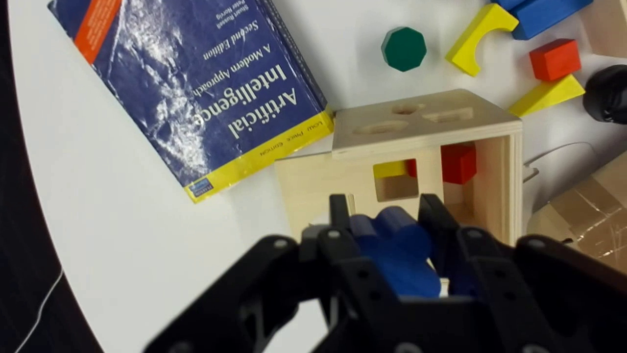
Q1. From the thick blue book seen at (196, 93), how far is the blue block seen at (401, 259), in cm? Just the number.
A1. 29.3

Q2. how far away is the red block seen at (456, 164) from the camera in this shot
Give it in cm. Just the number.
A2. 34.6

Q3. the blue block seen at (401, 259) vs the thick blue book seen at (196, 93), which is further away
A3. thick blue book

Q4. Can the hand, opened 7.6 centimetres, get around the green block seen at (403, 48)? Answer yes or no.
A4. yes

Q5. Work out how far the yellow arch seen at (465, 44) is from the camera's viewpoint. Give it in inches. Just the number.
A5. 13.6

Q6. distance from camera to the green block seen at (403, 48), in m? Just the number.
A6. 0.342

